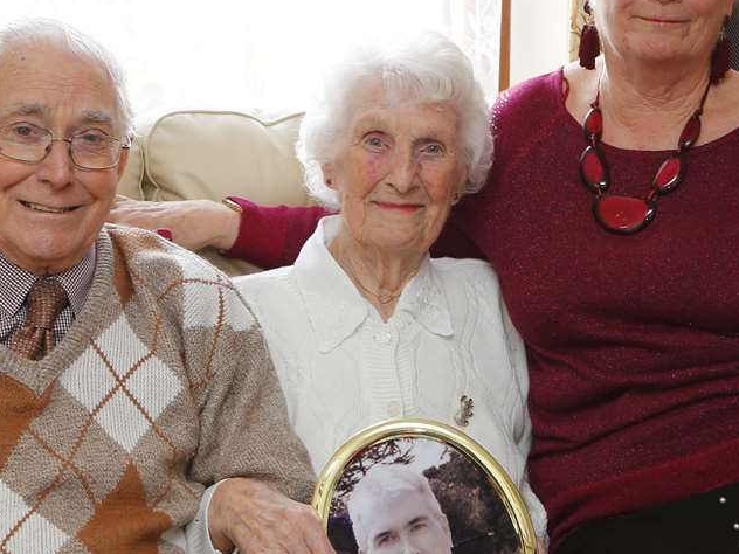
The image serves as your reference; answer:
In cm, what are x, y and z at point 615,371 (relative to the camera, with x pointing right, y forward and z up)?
(32, 204, -12)

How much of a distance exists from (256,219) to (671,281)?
0.60m

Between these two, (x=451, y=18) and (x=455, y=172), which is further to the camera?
(x=451, y=18)

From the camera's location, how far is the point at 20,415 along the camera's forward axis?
5.90 ft

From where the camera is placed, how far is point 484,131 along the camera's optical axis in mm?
2084

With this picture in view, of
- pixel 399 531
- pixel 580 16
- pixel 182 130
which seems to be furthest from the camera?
pixel 580 16

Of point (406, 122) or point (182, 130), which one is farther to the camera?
point (182, 130)

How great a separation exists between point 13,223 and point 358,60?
485mm

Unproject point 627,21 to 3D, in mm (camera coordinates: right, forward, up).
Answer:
(334, 2070, 331)

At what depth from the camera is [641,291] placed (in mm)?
2015

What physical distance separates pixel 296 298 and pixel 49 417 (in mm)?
385

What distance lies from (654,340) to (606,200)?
19 cm

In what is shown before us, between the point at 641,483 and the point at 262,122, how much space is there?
0.85m

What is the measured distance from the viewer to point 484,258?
2217 mm

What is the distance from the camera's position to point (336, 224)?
215 centimetres

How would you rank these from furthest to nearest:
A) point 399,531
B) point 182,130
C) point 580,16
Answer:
1. point 580,16
2. point 182,130
3. point 399,531

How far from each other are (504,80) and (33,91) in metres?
1.71

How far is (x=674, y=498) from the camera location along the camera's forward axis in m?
1.99

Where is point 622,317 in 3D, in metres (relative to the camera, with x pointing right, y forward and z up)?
(0.32, 2.04, -0.05)

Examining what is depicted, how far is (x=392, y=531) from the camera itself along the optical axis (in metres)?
1.86

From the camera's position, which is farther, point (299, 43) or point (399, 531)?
point (299, 43)

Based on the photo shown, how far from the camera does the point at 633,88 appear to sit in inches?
84.0

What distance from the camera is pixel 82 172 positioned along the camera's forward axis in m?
1.83
